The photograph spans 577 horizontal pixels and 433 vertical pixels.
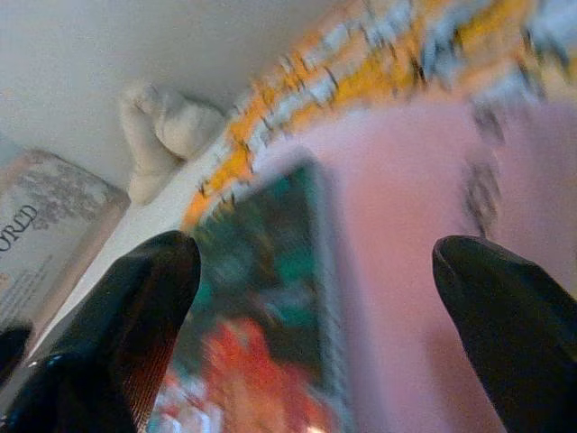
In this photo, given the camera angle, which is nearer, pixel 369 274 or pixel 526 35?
pixel 369 274

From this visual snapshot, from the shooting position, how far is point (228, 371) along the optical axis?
0.514 ft

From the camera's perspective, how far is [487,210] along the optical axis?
0.504 feet

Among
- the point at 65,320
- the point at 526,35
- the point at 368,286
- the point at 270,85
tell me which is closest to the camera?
the point at 65,320

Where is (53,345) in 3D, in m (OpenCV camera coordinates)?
(-0.038, 0.021, 0.058)

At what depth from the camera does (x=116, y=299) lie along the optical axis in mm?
66

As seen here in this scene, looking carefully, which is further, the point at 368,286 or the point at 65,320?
the point at 368,286

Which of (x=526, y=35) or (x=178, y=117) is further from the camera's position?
(x=178, y=117)

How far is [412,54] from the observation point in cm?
49.1

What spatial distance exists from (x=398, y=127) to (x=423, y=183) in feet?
0.153

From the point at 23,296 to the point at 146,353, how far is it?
1508 millimetres

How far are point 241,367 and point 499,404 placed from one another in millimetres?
104

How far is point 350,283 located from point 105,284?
0.106m

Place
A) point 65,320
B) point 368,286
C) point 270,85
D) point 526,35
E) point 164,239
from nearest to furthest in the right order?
point 65,320
point 164,239
point 368,286
point 526,35
point 270,85

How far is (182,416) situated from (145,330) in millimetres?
114

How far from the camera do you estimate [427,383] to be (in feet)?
0.394

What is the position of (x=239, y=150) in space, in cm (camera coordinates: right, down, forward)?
(-11.1, -13.9, 81.9)

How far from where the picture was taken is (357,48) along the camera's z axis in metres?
0.683

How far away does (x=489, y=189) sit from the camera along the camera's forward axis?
0.159 metres

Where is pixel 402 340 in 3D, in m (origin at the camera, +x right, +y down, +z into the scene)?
(0.041, 0.047, 0.133)

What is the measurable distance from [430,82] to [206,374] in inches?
15.34

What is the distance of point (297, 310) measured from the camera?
0.499 feet

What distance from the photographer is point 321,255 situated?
163 millimetres
